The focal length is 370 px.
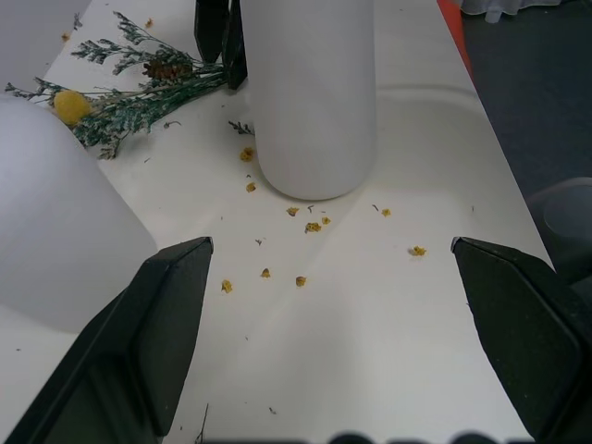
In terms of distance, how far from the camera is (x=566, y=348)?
0.200 ft

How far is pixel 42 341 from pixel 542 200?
433 millimetres

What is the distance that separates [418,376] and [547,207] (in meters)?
0.28

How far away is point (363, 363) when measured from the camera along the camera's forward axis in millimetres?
176

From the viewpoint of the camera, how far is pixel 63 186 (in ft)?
0.47

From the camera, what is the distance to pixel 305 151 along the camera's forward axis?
20.4 centimetres

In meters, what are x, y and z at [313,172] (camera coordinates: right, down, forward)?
(0.010, -0.031, 0.214)

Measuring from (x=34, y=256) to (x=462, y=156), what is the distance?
248 millimetres

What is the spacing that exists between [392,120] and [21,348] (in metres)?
0.28

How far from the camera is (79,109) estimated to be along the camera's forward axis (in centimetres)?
26.7

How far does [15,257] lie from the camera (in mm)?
139

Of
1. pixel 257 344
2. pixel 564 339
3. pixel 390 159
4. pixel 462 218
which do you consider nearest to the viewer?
pixel 564 339

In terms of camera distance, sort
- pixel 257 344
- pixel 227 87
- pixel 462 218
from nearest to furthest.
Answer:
1. pixel 257 344
2. pixel 462 218
3. pixel 227 87

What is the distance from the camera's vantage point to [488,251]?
0.287 ft

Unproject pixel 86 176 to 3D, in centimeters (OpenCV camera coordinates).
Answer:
(-9.1, -2.1, 15.6)

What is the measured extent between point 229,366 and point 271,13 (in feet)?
0.54

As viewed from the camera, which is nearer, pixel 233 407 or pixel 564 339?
pixel 564 339

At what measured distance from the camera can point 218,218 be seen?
23.6 centimetres

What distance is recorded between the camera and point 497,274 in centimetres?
8.2

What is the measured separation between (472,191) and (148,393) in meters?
0.22

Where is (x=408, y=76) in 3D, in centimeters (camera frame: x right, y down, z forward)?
(9.3, -12.3, 29.9)

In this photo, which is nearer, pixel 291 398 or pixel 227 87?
pixel 291 398

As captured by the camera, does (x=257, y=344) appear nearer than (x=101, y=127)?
Yes
